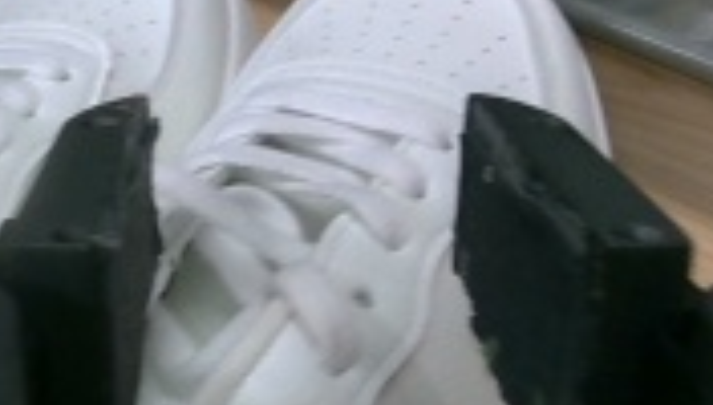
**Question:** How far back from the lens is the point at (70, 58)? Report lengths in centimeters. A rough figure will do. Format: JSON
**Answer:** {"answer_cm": 21}

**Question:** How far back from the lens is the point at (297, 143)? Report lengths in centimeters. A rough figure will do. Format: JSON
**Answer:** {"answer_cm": 18}

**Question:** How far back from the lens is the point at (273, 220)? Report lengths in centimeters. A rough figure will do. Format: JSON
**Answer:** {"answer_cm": 16}

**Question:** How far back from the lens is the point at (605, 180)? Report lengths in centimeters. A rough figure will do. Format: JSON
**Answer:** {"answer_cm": 9}

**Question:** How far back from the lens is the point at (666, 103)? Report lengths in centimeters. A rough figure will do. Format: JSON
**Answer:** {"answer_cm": 27}

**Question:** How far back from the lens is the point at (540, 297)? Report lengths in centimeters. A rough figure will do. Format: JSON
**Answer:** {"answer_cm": 8}

